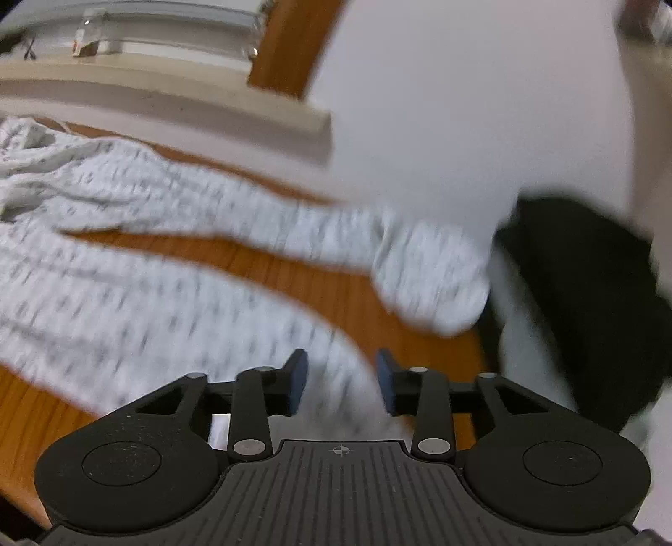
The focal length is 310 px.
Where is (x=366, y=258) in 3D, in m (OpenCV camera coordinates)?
(0.026, -0.020, 0.335)

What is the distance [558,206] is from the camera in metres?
0.339

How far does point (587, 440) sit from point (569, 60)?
0.478 meters

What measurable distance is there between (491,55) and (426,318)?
0.334 metres

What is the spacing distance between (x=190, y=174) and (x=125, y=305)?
7.66 inches

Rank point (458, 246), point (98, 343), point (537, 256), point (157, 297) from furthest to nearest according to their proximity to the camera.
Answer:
point (458, 246), point (537, 256), point (157, 297), point (98, 343)

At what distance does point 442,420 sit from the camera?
68 mm

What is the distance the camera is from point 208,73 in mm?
338

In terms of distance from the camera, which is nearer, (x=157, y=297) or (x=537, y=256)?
(x=157, y=297)

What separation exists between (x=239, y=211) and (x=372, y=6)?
0.284 meters

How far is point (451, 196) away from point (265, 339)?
33.5 cm

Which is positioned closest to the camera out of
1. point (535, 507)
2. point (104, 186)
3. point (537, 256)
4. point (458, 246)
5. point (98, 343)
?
point (535, 507)

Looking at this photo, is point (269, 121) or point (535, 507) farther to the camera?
point (269, 121)

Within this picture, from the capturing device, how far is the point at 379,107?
349mm

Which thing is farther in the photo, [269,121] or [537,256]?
[269,121]

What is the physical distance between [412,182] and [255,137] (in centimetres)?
21.9

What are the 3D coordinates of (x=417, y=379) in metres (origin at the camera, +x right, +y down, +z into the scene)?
(0.025, 0.033, 0.098)

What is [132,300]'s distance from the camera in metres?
0.195

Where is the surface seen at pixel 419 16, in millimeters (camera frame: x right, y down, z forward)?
(92, -304, 268)

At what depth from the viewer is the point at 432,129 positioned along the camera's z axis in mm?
364

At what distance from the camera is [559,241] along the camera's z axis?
0.994 ft

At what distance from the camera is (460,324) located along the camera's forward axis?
305mm

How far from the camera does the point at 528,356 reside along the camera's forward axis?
28.2 cm
